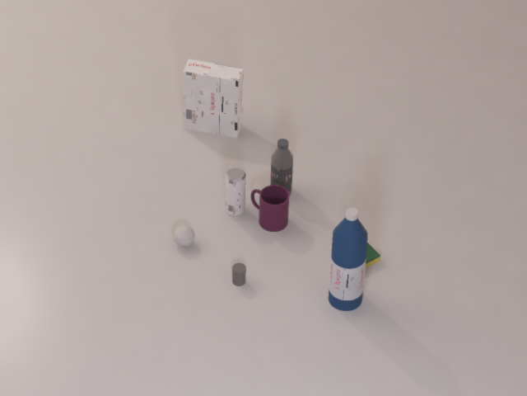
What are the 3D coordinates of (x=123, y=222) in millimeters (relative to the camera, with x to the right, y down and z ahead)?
(-372, 65, 5377)

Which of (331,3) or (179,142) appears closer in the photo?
(179,142)

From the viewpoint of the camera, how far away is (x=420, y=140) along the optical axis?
5642 millimetres

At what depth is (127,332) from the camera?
5092 mm

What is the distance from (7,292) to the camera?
16.997 feet

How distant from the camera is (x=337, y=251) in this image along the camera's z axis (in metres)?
5.033

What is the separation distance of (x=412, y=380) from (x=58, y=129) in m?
1.304

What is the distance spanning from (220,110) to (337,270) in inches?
28.40

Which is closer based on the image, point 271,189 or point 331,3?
point 271,189

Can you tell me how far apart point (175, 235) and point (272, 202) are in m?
0.290

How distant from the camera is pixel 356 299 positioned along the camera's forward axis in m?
5.148

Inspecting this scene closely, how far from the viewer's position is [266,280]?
523.6 centimetres

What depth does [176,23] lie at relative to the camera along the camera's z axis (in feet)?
19.651

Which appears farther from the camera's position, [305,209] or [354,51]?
[354,51]

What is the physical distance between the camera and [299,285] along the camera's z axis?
5226 mm

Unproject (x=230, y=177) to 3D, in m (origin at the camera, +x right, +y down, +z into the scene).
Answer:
(-0.086, -0.053, 5.317)

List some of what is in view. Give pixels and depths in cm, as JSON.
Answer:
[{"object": "cylinder", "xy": [239, 274], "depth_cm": 518.7}, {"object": "box", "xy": [212, 98], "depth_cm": 555.0}]

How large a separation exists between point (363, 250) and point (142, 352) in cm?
61.0
